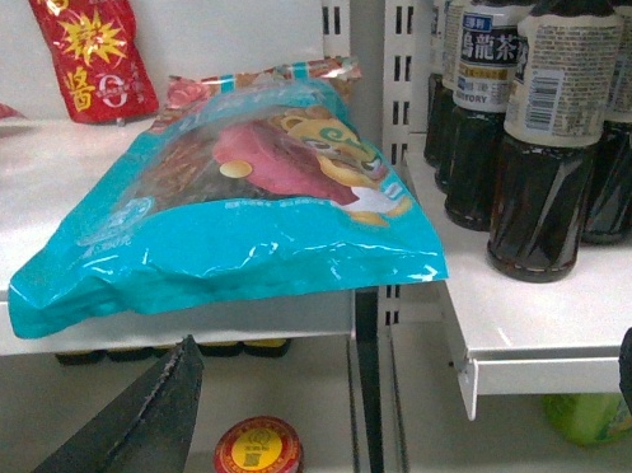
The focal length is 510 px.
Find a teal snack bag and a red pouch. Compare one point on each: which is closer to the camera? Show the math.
Teal snack bag: at (249, 210), depth ≈ 26.2 cm
Red pouch: at (84, 40), depth ≈ 50.4 cm
Depths: 26.2 < 50.4
Closer to the camera: teal snack bag
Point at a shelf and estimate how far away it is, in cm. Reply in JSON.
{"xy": [604, 312], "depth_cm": 33.3}
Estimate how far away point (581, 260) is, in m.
0.384
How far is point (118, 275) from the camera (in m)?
0.244
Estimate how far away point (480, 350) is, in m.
0.304
